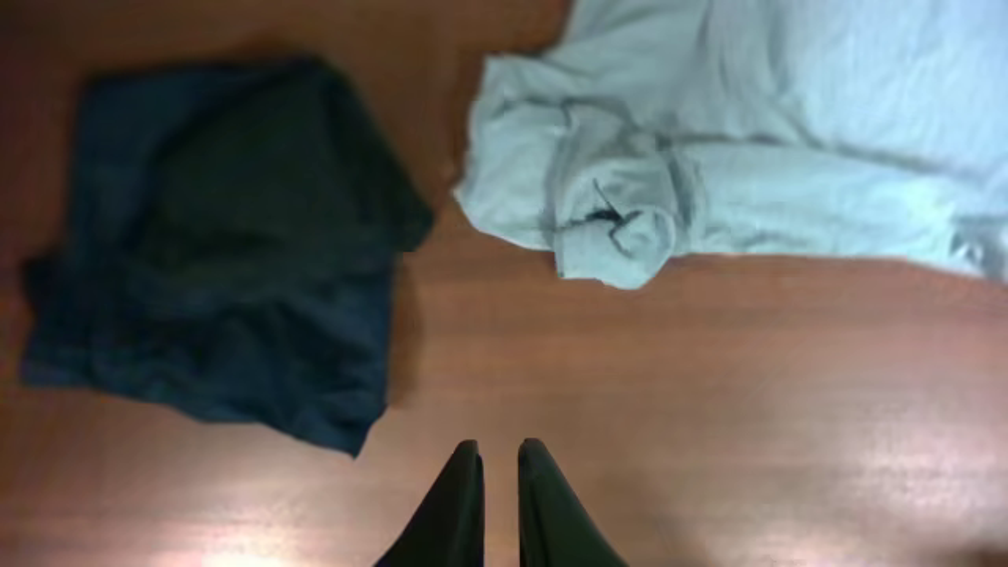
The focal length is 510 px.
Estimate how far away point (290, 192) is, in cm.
36.2
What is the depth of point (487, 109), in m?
0.41
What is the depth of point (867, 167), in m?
0.42
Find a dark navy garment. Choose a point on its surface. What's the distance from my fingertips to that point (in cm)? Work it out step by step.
Where the fingertips would meet: at (501, 465), depth ~ 9.5 cm
Dark navy garment: at (263, 353), depth ~ 40.8 cm
Ahead = object depth - fingertip depth = 40.8 - 9.5 = 31.3 cm
Right of the fingertips ~ -19.4 cm
Down from the fingertips ~ 2.2 cm
Distance = sqrt(ahead**2 + right**2 + down**2) = sqrt(31.3**2 + (-19.4)**2 + 2.2**2) = 36.9 cm
